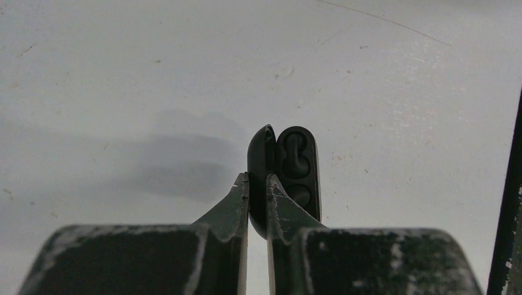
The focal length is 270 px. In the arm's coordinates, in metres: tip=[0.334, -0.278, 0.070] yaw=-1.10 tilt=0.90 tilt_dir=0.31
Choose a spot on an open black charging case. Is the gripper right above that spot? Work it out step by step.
Open black charging case: pixel (288, 161)
Spot straight below the gripper: (260, 181)
Offset right in the image ≈ 0.017 m
Offset up in the image ≈ 0.012 m
Image right, in the arm's axes = (cos(yaw), sin(yaw)) = (cos(-1.10), sin(-1.10)) = (0.454, -0.891)
Image up, in the arm's axes = (-sin(yaw), cos(yaw)) = (0.891, 0.454)
Move = offset right × image right + offset up × image up = 0.017 × (0.454, -0.891) + 0.012 × (0.891, 0.454) = (0.018, -0.010) m
Target = tip + move = (0.334, -0.278) + (0.018, -0.010) = (0.352, -0.288) m
Distance to move = √(0.018² + (-0.010)²) = 0.021 m
Lined up (within 0.02 m)? 0.021 ≥ 0.02, so no
